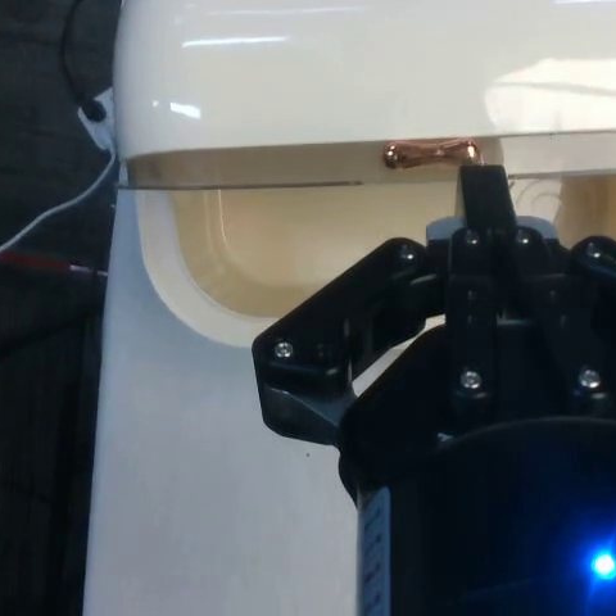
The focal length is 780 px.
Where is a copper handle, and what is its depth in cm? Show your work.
Pixel: (431, 154)
Edges: (382, 156), (479, 151)
Apparent span = √((479 - 382)² + (156 - 151)²) = 97 px
Physical span ≈ 4.3 cm
Depth = focal length · physical span / apparent span = 780 · 4.3 / 97 = 34.6 cm
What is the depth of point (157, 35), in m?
0.36
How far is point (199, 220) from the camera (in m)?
0.58
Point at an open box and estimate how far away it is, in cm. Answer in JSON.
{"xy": [340, 244], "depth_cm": 63.0}
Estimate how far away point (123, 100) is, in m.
0.38
